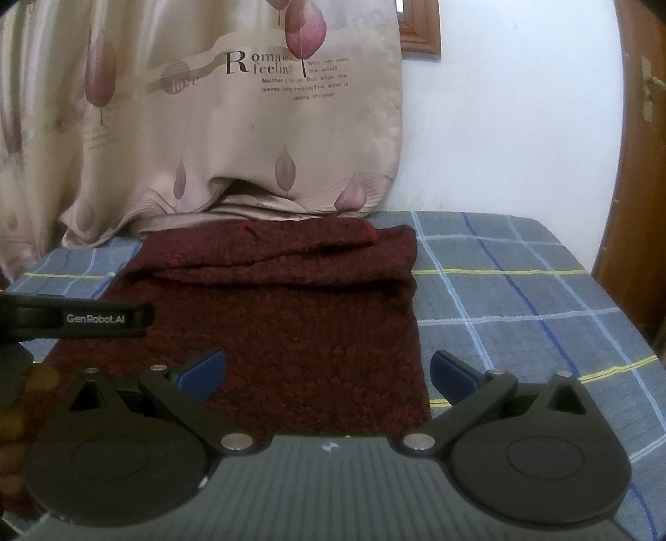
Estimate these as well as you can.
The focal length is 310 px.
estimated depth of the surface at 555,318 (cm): 31.2
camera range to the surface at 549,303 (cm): 33.7
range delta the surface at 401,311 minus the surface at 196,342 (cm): 4.5
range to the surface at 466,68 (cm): 42.1
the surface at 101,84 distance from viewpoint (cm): 35.9
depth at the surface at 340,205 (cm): 55.1
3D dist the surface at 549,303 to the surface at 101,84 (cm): 80.6
